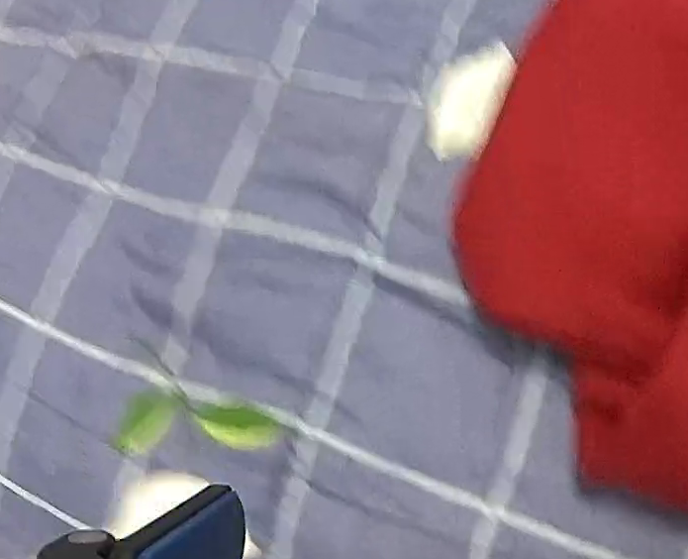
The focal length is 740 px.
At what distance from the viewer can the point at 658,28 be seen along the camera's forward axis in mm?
227

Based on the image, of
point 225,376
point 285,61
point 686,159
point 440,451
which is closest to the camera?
point 686,159

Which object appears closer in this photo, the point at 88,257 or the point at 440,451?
the point at 440,451

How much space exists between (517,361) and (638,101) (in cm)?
9.7

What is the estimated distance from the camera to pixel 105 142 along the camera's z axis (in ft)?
1.051

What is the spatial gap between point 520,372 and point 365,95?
12.4cm

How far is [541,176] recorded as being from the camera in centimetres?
22.7

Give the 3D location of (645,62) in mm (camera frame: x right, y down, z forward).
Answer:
(100, -75, 226)

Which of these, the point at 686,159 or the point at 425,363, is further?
the point at 425,363

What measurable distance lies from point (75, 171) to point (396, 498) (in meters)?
0.204

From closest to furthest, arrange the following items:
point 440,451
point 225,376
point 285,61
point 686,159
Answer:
point 686,159 < point 440,451 < point 225,376 < point 285,61

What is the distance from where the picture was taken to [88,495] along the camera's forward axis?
0.276 meters

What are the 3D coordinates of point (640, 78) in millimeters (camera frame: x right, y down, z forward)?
(97, -69, 226)

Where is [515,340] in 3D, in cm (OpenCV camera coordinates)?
(5.8, 2.1, 24.3)

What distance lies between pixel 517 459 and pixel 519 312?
5.1cm

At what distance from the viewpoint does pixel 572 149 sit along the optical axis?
0.226 meters

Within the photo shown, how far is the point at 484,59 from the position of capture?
0.894 feet

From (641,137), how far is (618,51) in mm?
33

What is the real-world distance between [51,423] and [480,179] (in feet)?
0.654

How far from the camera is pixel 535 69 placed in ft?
0.774

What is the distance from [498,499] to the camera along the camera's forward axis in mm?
233

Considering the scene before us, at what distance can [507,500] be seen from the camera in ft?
0.760

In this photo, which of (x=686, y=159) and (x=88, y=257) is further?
(x=88, y=257)
